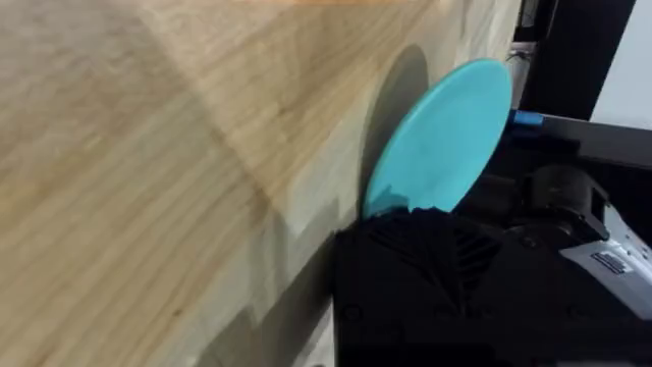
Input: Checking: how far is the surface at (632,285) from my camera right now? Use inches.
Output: 15.5 in
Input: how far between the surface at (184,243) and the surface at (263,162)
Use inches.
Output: 1.2 in
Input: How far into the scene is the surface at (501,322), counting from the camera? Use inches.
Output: 4.4 in
